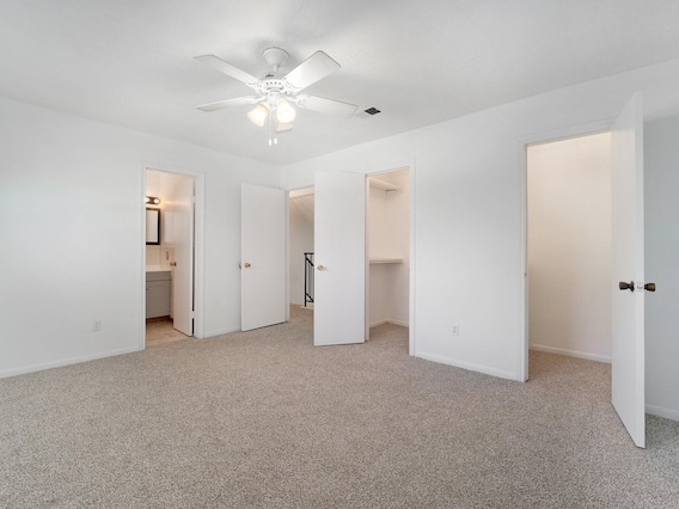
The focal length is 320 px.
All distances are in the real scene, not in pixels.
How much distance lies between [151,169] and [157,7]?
2.38m

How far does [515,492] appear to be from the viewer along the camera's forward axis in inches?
59.4

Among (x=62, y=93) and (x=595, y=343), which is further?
(x=595, y=343)

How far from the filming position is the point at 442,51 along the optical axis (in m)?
2.14

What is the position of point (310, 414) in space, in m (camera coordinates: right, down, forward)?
(-0.21, 1.09, 2.19)

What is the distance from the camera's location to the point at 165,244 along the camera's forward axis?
17.3 ft

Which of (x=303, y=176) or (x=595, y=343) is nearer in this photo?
(x=595, y=343)

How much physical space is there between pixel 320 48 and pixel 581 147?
3054 millimetres

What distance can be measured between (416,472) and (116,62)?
3.17 metres

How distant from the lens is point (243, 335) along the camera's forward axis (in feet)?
13.9

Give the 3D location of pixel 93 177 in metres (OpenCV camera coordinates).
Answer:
(-2.54, -0.80, 3.21)

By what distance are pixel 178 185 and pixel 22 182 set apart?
6.09 ft

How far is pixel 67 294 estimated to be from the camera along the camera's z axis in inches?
120

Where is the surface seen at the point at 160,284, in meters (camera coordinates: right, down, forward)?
(-2.84, 0.48, 4.97)

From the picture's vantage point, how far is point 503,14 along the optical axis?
180 cm

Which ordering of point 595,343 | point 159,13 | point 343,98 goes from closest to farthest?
point 159,13 < point 343,98 < point 595,343

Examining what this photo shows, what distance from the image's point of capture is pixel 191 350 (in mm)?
3558

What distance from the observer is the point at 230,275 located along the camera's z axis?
442 centimetres

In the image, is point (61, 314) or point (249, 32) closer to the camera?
point (249, 32)

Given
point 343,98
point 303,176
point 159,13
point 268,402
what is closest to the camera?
point 159,13

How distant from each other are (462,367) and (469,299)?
0.67m

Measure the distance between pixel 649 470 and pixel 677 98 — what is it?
7.66 ft

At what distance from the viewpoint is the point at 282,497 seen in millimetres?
1431
